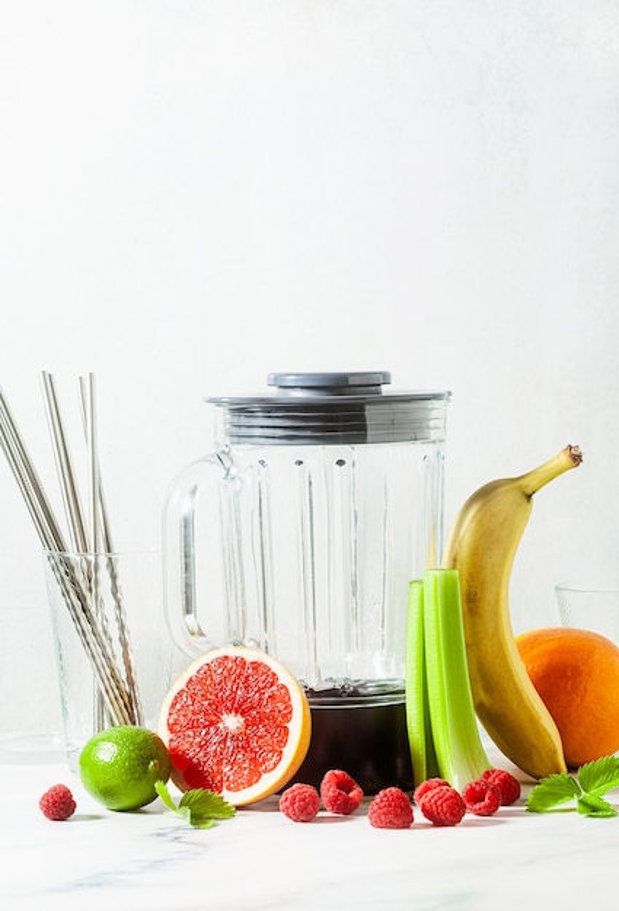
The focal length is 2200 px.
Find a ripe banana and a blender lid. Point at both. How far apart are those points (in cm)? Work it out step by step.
Ripe banana: at (493, 617), depth ≈ 137.3 cm
Blender lid: at (332, 412), depth ≈ 134.7 cm
Gap across the image ≈ 16.2 cm
Depth gap = 137.3 − 134.7 = 2.6 cm
Distance = √(gap across the image² + depth gap²) = √(16.2² + 2.6²) = 16.4 cm
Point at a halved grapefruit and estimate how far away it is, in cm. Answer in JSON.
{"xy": [236, 725], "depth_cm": 134.7}
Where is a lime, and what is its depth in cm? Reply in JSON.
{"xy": [124, 766], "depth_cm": 132.4}
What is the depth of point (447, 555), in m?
1.374
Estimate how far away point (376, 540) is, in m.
1.393
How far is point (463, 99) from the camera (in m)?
1.633
